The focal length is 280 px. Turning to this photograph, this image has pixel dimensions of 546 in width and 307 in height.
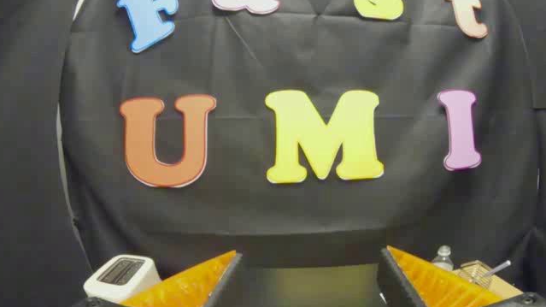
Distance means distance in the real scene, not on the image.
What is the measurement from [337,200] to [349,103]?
0.332m

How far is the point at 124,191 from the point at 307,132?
598mm

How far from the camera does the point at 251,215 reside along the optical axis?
0.767m

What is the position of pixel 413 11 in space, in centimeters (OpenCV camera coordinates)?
(50.3, -61.7, 82.3)

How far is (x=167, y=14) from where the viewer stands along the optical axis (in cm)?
82.2

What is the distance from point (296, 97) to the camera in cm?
80.5

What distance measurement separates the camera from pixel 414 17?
0.822 meters

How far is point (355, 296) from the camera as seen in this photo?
404 mm

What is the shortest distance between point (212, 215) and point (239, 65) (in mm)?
513

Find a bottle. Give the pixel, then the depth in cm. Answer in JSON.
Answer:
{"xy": [443, 256], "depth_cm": 49.2}

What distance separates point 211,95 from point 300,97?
26.3 cm

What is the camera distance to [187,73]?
807 mm

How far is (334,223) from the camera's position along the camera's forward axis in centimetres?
75.9

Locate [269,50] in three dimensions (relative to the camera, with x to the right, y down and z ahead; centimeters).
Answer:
(-1.8, -36.6, 81.4)

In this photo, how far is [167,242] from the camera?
30.23 inches
